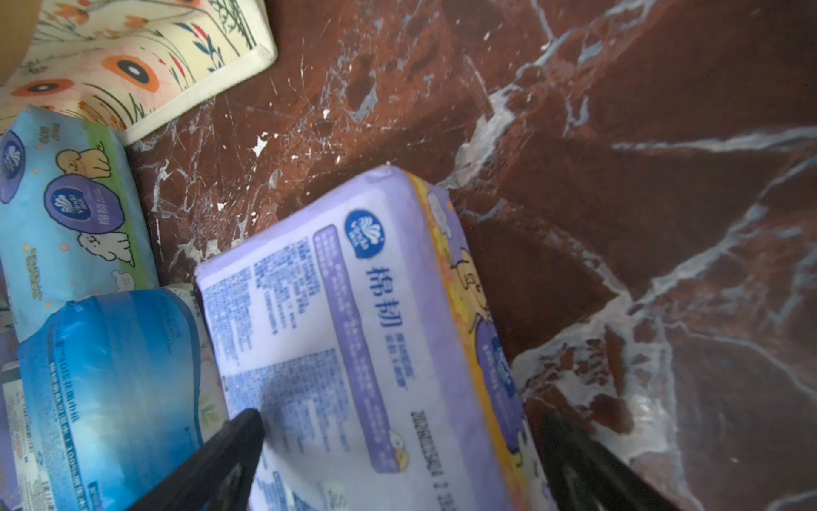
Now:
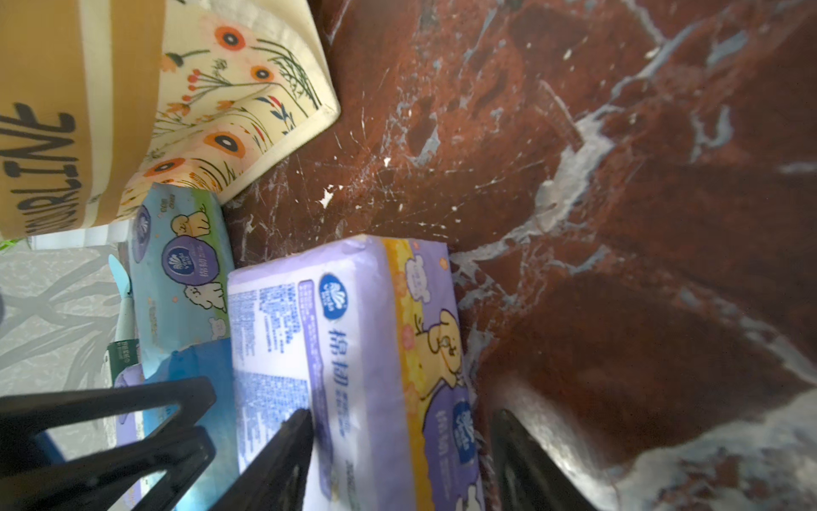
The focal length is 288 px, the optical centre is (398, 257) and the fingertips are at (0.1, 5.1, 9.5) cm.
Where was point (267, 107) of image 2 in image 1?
[189, 37]
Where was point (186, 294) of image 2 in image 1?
[80, 242]
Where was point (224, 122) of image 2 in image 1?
[133, 45]
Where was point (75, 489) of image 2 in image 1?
out of view
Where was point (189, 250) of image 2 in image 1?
[83, 192]
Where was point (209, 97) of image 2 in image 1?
[116, 8]
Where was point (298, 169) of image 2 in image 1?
[227, 113]
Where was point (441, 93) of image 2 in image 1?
[381, 52]
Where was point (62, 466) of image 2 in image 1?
out of view
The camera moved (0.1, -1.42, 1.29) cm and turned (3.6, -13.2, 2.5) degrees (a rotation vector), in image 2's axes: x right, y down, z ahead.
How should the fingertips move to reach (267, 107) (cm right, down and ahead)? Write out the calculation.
Same point in image 1: (189, 37)
Lens distortion: small, but non-square pixels can throw off triangulation
Depth ≈ 20.0 cm
Right of the camera ≈ -9.1 cm
Down from the camera ≈ -9.7 cm
Offset = (right, down, depth) - fingertips = (-9.1, -9.7, 20.0) - (0.1, 5.1, 9.5) = (-9.2, -14.8, 10.5) cm
Between the fingers? no
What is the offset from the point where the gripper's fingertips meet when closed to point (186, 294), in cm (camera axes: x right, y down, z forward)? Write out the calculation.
Same point in image 1: (80, 242)
Lens distortion: small, but non-square pixels can throw off triangulation
Depth ≈ 21.9 cm
Right of the camera = (x - centre x) * depth / focal length = (186 - 398) * 21.9 / 288 = -16.1 cm
Down from the camera = (y - centre y) * depth / focal length = (294 - 257) * 21.9 / 288 = 2.8 cm
Offset = (right, down, depth) - fingertips = (-16.1, 2.8, 21.9) - (0.1, 5.1, 9.5) = (-16.2, -2.3, 12.4) cm
Between the fingers? no
